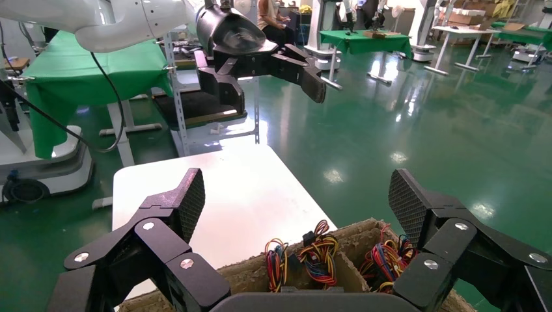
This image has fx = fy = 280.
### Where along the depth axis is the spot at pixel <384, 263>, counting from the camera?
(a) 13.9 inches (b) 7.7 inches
a

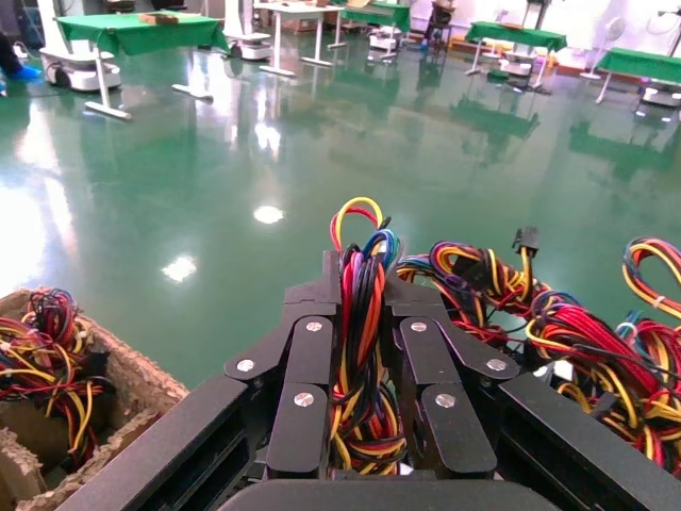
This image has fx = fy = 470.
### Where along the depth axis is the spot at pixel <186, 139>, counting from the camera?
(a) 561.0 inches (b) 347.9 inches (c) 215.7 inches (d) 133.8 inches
d

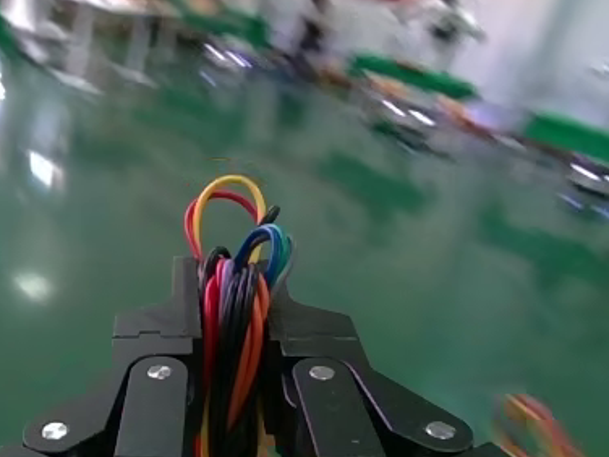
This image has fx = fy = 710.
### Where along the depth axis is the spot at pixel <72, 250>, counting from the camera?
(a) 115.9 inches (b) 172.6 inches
a

